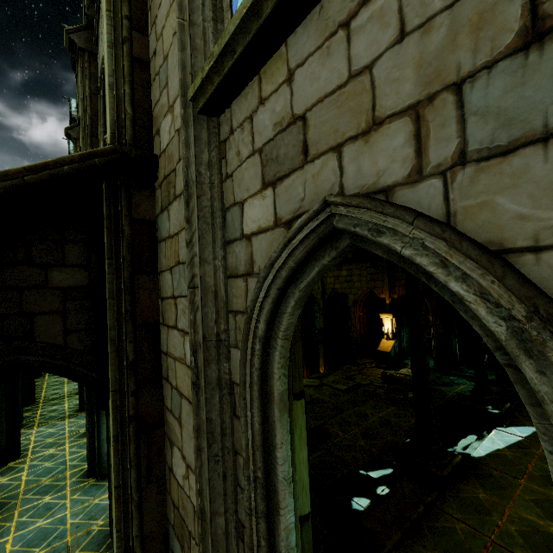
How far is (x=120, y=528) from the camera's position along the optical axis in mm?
3357

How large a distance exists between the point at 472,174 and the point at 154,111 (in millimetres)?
3964

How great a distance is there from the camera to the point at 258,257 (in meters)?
2.38

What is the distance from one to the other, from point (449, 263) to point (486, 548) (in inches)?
262

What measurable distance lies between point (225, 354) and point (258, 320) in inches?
25.8

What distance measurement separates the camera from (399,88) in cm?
137

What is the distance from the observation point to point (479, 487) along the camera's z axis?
20.4ft

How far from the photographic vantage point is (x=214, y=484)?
2777 millimetres

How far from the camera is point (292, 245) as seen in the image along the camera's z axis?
6.61 feet

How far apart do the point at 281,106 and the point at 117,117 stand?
2.69m

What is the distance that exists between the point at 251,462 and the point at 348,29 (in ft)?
10.9

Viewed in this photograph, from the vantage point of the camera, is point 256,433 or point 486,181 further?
point 256,433

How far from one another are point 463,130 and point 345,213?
0.65 m

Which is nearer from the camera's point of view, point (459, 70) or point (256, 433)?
point (459, 70)

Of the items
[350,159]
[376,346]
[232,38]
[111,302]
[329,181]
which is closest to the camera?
[350,159]

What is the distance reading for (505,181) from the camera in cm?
105

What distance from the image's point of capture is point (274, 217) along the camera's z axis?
7.20 ft

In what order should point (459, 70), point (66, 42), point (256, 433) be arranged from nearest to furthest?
point (459, 70) → point (256, 433) → point (66, 42)

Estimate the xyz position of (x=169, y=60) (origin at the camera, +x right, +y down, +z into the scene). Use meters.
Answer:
(-1.21, -2.46, 3.14)

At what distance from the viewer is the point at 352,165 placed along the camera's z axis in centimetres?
159

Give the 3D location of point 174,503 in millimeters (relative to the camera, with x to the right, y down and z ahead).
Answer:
(-1218, 2720, 3316)

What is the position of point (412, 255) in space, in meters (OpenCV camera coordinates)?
(0.66, -0.10, 1.34)

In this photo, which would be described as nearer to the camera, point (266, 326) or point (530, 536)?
point (266, 326)
